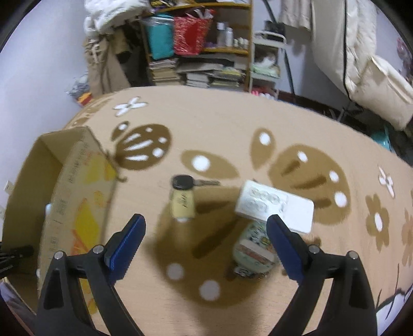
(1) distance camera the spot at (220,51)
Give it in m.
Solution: 0.769 m
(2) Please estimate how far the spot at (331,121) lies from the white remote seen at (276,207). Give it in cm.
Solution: 34.9 cm
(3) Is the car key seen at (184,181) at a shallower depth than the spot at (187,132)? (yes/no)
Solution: Yes
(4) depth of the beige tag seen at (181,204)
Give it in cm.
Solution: 20.8 cm
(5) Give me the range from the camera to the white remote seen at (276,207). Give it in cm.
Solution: 18.8 cm
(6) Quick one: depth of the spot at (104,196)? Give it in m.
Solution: 0.202 m
